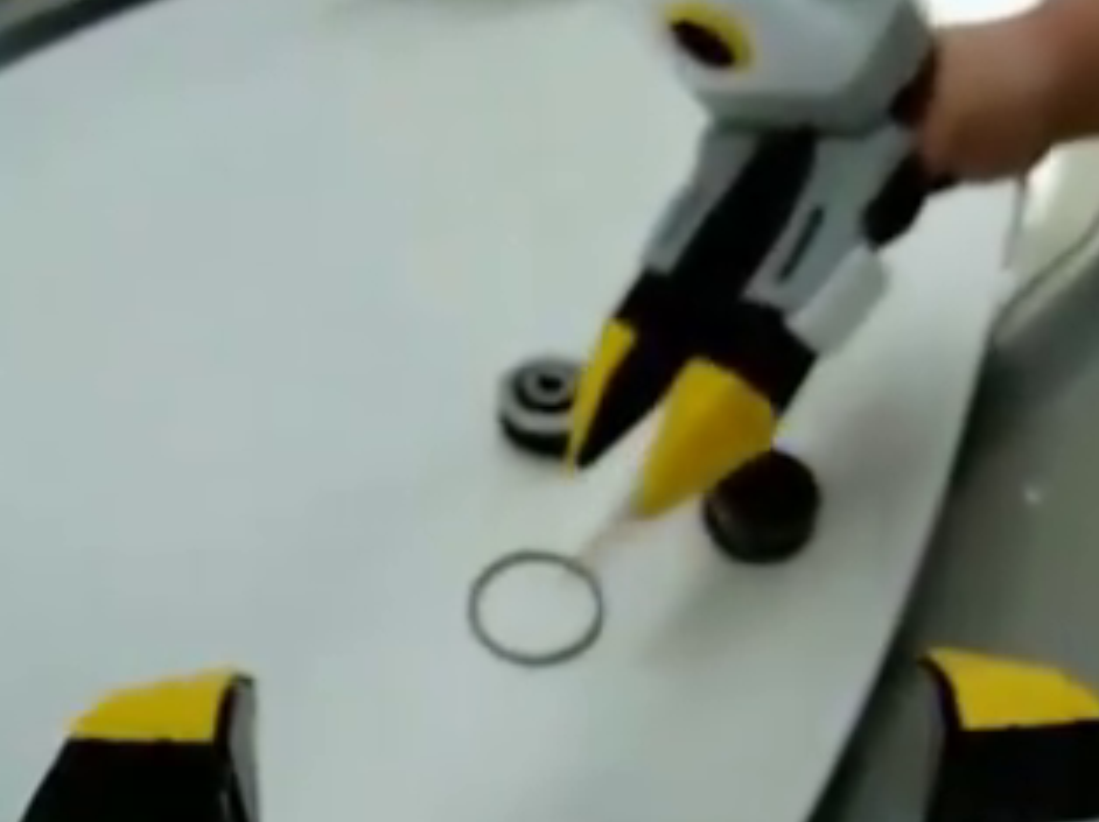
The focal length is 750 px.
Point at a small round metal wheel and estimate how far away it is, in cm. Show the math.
Location: (540, 383)
Edges: (528, 452), (543, 359)
Size in pixels = √((543 - 528)² + (452 - 359)²) = 94 px
Real size ≈ 3.9 cm
Distance = focal length × real size / size in pixels = 750 × 3.9 / 94 = 31.1 cm
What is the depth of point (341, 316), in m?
0.358
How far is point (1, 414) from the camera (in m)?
0.298
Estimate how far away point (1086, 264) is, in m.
0.296
